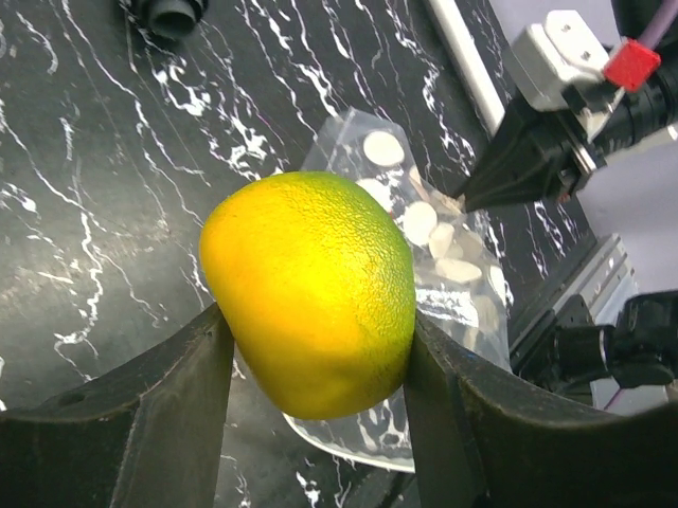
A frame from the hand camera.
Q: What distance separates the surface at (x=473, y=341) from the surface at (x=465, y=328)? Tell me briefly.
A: 1.0 cm
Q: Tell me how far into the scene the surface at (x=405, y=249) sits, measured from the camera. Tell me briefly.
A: The surface at (x=405, y=249) sits about 12.7 cm away.
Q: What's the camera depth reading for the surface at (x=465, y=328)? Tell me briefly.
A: Around 29.9 cm.
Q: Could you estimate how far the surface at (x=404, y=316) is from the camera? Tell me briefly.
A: Close to 11.9 cm.
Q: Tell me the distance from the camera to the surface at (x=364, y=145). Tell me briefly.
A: I'd say 31.3 cm.
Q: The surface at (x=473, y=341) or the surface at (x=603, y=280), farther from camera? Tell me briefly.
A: Farther: the surface at (x=603, y=280)
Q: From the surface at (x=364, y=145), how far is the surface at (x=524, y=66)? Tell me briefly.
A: Somewhere around 10.7 cm.
